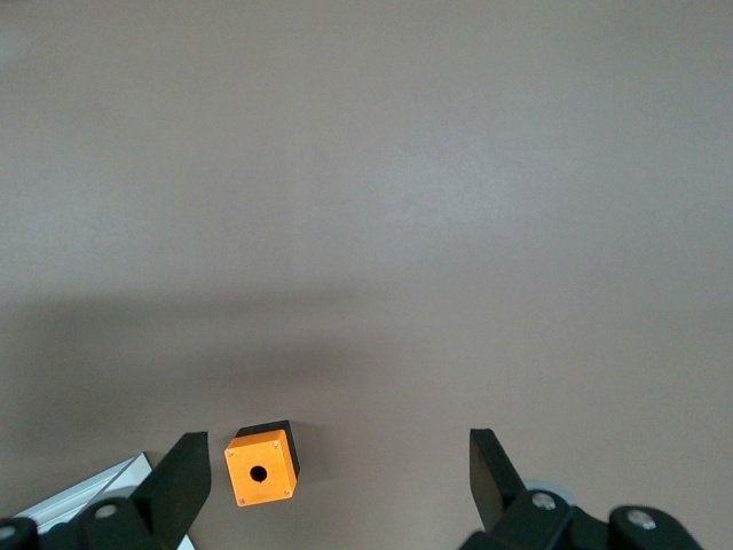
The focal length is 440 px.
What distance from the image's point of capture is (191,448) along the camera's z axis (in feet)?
0.453

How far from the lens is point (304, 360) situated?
1.998 feet

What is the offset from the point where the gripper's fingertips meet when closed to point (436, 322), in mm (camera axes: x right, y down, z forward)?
(102, 2, 437)

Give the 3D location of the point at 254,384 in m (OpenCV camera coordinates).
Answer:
(-0.159, 0.149, 0.614)

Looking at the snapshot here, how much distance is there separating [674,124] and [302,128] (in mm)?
480

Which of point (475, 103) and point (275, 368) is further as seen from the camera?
point (275, 368)

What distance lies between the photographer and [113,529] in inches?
3.82

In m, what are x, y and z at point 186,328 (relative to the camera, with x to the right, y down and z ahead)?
(-0.251, 0.071, 0.607)

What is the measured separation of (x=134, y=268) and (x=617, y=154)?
2.167ft

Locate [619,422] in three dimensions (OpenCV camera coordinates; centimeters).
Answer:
(34.8, 20.2, 61.1)

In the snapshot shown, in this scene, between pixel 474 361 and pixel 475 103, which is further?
pixel 474 361

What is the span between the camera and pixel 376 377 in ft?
2.002

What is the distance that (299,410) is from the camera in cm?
61.7

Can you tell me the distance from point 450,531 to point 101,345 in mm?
560

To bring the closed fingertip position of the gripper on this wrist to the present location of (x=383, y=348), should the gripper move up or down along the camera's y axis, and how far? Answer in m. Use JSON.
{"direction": "down", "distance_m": 0.039}

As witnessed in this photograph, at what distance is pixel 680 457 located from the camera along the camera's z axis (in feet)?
2.018

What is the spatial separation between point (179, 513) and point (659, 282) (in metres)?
0.645

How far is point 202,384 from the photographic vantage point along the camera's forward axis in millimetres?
614

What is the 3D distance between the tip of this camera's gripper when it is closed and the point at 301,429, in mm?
488

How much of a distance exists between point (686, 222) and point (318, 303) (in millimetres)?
500

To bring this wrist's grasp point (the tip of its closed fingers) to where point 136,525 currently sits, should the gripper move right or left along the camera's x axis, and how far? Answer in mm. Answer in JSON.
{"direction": "left", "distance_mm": 42}

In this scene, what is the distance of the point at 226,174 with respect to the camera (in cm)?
58.4

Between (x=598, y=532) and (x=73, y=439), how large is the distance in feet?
2.391

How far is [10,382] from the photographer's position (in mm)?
618
